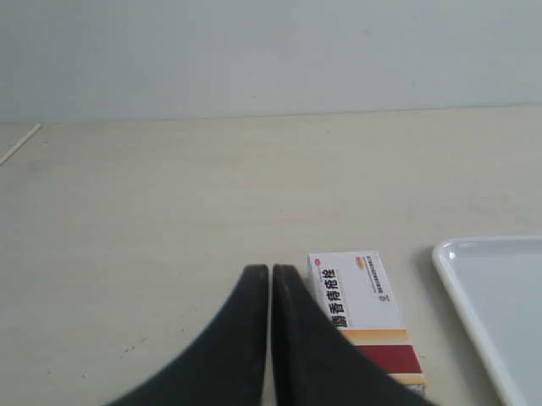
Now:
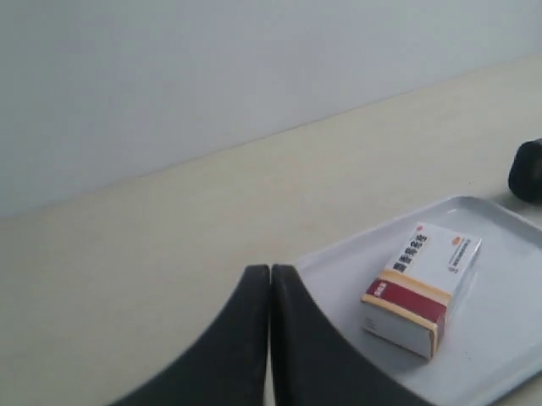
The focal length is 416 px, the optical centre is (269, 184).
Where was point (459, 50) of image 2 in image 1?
out of view
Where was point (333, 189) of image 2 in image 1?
[516, 174]
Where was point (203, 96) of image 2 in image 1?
[399, 39]
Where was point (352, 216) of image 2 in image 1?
[535, 209]
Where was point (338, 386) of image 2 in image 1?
on the gripper
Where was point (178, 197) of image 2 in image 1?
[341, 135]
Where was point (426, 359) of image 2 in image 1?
out of view
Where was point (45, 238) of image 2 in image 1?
[217, 137]
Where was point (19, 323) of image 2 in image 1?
[187, 200]
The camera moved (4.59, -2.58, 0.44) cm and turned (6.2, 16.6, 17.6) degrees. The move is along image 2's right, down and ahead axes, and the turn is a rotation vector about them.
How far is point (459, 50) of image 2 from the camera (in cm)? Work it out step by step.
Same point in image 1: out of view, so can't triangulate
Estimated depth ≈ 78.9 cm
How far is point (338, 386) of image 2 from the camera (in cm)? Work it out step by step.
Same point in image 1: it moves with the camera, so can't triangulate
Estimated depth ≈ 6.3 cm
